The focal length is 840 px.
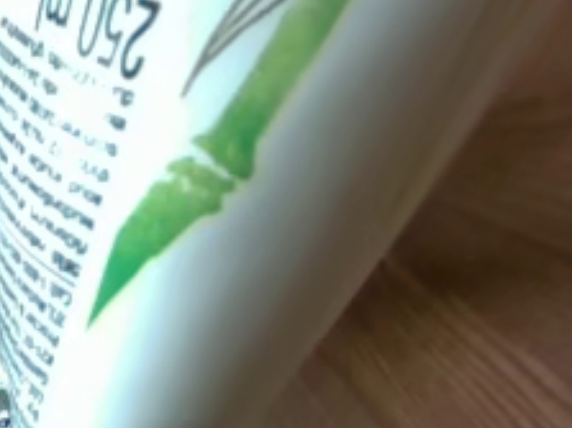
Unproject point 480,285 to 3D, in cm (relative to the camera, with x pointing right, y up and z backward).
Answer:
(10.0, -3.8, -47.7)

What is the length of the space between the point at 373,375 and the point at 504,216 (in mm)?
113

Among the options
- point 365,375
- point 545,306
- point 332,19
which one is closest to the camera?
point 332,19

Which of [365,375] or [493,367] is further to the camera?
[365,375]

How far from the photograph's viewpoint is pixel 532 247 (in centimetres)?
47.1

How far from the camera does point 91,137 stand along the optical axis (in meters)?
0.073

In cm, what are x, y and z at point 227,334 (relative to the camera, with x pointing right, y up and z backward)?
(-0.5, -1.0, -7.0)

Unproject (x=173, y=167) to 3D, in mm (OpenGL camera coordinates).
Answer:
(-9, 4, -68)

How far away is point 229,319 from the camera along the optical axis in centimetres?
7.0

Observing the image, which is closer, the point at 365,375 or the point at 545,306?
the point at 545,306

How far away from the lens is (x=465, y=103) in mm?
72

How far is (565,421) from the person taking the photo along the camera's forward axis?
16.43 inches

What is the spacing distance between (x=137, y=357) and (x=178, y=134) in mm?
19

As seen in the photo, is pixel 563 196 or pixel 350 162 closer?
pixel 350 162

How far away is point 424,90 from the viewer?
6.8 cm

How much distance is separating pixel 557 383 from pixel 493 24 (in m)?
0.388

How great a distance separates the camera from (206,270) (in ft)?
0.225

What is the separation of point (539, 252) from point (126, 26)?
1.382 feet

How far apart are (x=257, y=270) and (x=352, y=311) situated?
0.457 m

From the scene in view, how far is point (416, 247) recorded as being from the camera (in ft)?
1.691

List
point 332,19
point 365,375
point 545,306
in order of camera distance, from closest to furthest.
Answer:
point 332,19 < point 545,306 < point 365,375

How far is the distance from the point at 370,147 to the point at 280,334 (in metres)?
0.018

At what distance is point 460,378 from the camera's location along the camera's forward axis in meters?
0.459
